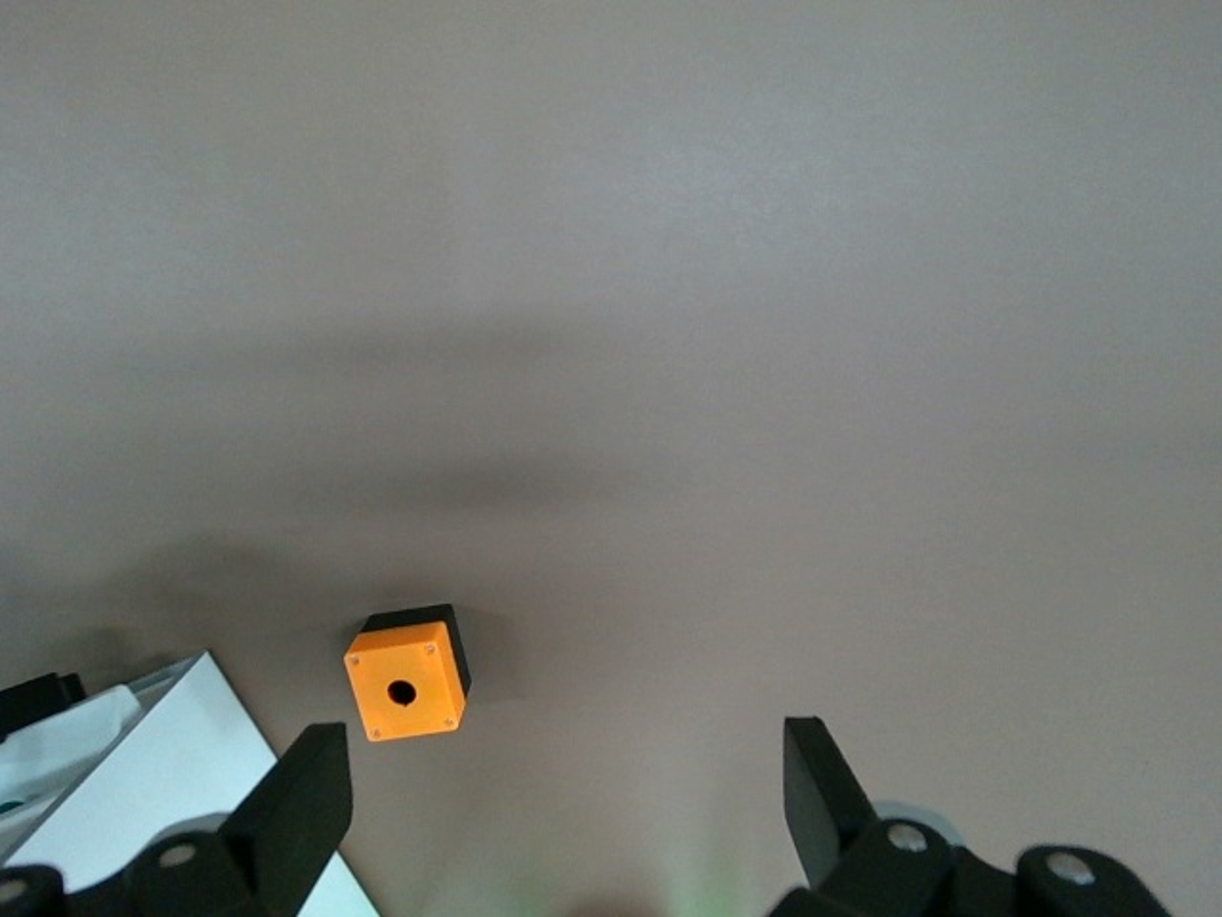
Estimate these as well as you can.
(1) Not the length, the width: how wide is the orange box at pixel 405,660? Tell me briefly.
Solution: The real-world width of the orange box at pixel 405,660 is close to 8.9 cm.
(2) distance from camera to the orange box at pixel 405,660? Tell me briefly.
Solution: The camera is separated from the orange box at pixel 405,660 by 54.9 cm.
